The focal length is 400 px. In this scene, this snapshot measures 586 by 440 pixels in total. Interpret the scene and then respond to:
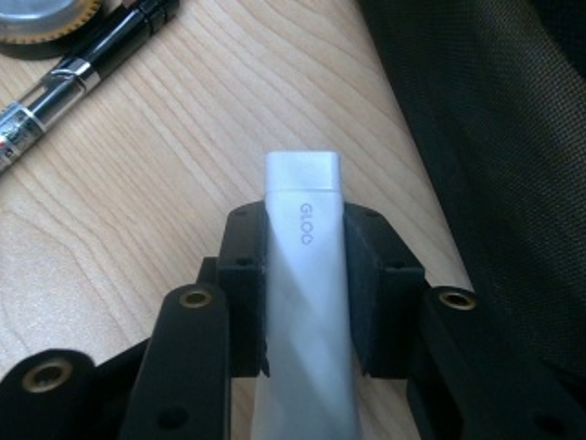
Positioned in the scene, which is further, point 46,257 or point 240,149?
point 240,149

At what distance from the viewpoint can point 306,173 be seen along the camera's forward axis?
9.8 centimetres

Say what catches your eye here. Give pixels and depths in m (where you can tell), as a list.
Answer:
- black pen (13, 129): 0.107 m
- white glue stick (306, 215): 0.095 m
- correction tape dispenser (22, 17)

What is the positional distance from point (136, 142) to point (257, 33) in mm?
62

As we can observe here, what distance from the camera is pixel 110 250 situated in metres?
0.11

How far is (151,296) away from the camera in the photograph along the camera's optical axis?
106 mm

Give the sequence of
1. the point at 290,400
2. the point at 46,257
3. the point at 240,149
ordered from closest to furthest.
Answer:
the point at 290,400, the point at 46,257, the point at 240,149

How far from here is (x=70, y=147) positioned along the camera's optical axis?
0.388ft

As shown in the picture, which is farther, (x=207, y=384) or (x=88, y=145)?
(x=88, y=145)

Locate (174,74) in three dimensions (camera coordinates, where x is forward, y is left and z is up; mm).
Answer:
(134, 41, 50)

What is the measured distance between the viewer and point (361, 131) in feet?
0.45

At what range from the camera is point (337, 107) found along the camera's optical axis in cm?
13.9

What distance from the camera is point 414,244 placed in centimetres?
12.3

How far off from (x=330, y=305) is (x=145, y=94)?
0.09 meters

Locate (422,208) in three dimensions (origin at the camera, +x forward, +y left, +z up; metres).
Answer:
(0.128, -0.040, 0.004)

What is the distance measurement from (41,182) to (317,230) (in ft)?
0.28

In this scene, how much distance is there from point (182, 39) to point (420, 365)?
0.425 ft

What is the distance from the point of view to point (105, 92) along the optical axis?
12.8cm
